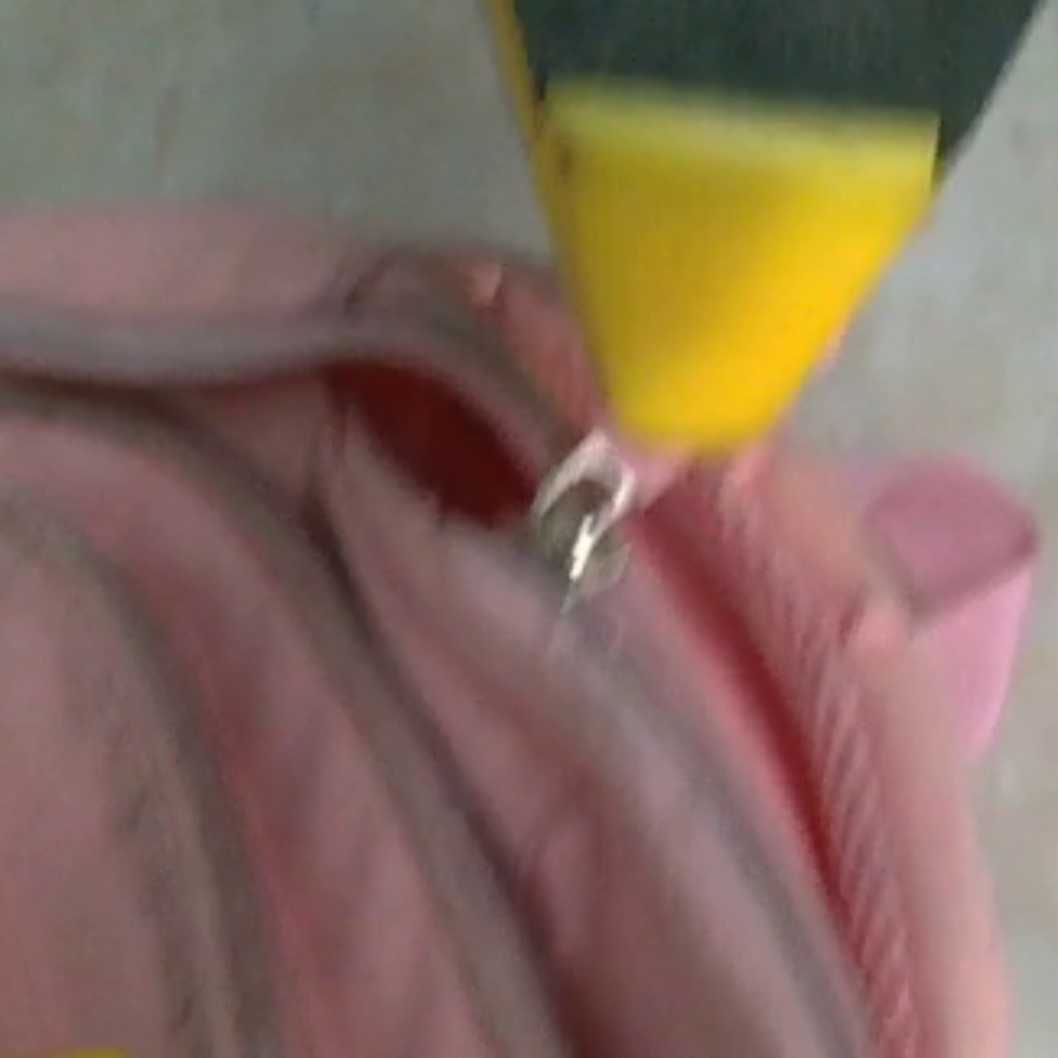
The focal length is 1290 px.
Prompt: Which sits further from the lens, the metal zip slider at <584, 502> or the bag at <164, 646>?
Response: the bag

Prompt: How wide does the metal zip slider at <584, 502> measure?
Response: 0.5 inches

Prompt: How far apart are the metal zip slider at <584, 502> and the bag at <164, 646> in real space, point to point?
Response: 2.9 inches

